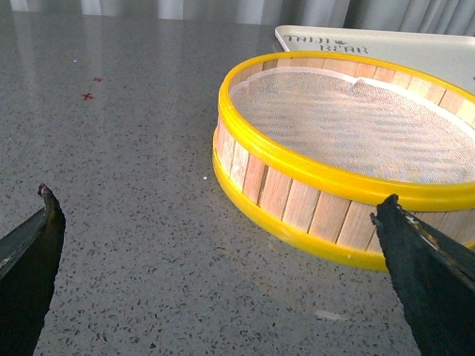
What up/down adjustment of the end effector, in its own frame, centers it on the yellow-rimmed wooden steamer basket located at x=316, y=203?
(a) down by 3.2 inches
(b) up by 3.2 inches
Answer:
a
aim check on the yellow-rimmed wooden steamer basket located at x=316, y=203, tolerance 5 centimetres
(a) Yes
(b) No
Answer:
b
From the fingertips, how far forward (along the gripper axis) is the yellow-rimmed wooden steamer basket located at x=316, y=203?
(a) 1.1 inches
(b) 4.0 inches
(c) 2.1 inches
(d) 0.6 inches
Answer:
b
